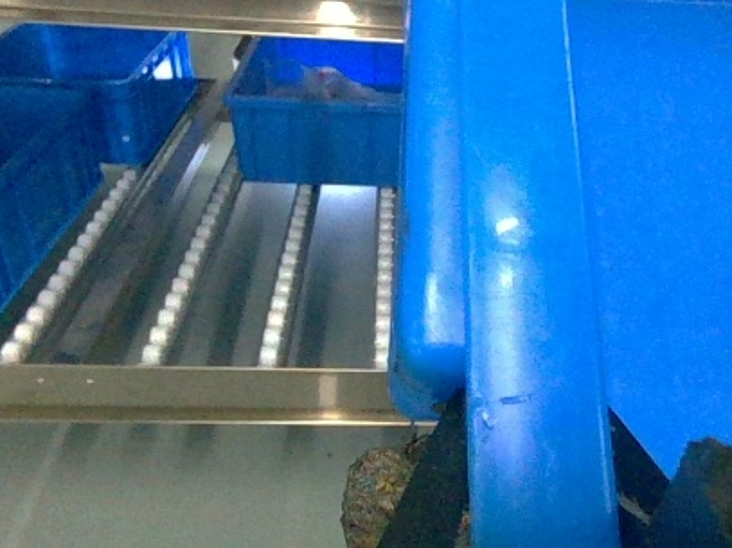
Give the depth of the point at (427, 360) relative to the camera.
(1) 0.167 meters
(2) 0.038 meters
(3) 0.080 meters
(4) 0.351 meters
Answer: (3) 0.080 meters
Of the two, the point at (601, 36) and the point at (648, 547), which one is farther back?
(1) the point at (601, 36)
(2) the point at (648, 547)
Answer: (1) the point at (601, 36)
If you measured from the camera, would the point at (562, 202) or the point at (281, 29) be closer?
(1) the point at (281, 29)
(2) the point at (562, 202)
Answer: (2) the point at (562, 202)
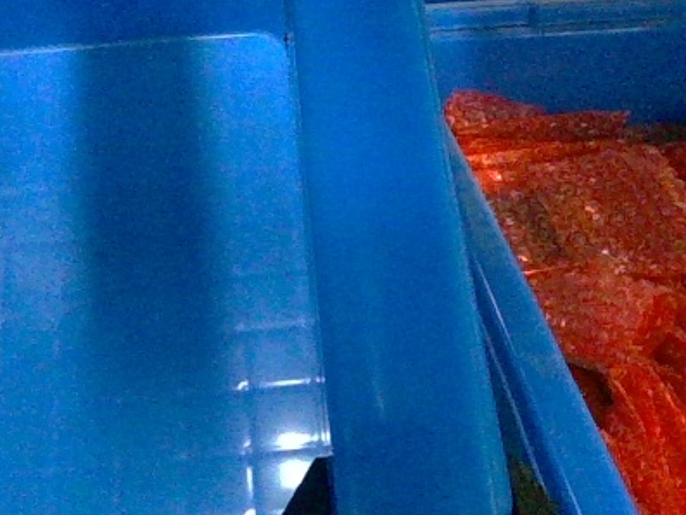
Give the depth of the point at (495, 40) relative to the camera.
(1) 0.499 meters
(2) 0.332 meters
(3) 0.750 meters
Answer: (1) 0.499 meters
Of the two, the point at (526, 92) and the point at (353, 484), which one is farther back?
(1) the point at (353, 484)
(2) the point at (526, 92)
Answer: (2) the point at (526, 92)
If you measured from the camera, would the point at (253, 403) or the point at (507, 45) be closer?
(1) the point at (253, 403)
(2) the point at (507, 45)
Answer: (1) the point at (253, 403)
